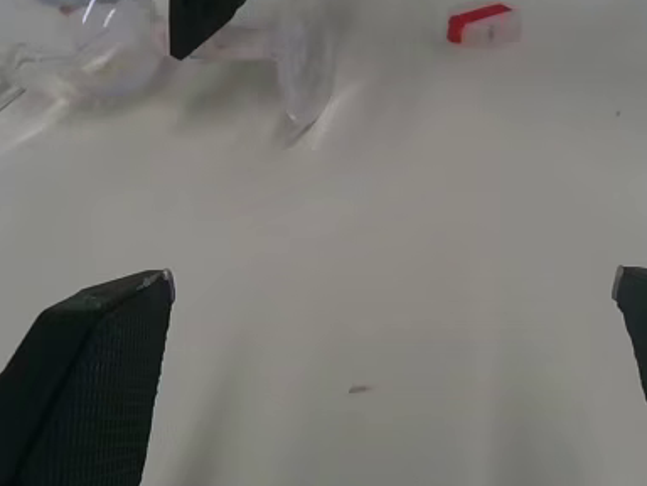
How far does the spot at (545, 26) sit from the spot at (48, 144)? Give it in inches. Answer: Close to 10.6 inches.
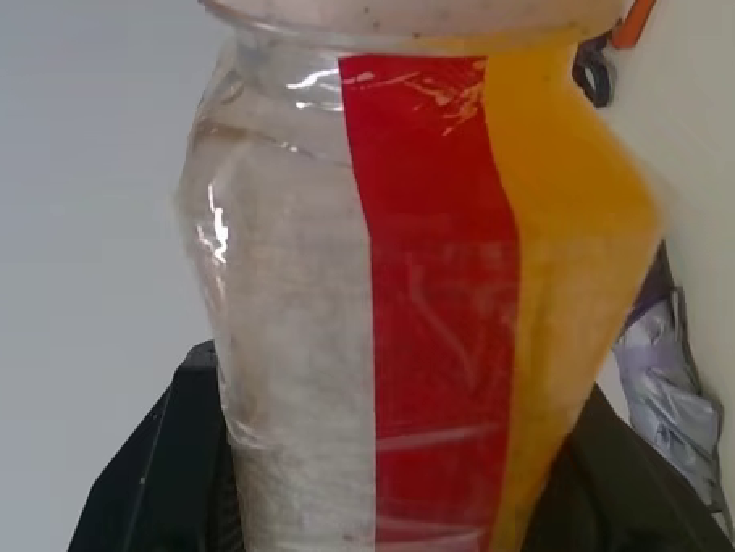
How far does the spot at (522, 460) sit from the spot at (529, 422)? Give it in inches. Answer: Close to 0.2 inches.
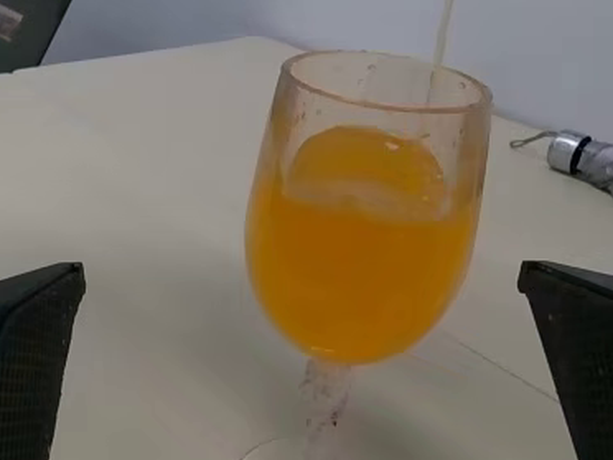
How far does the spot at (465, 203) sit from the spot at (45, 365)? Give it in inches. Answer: Close to 5.9 inches.
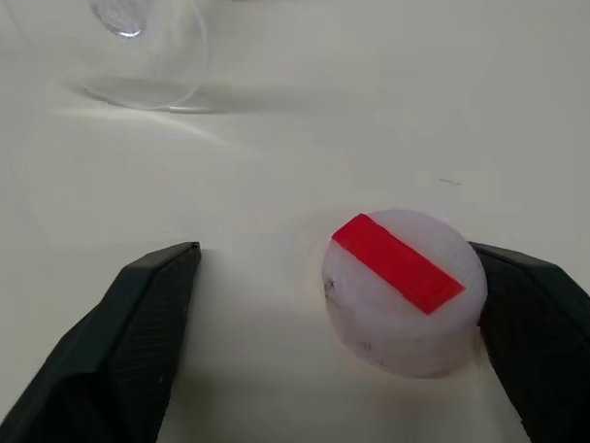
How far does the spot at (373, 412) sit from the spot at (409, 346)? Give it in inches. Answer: Close to 0.9 inches.
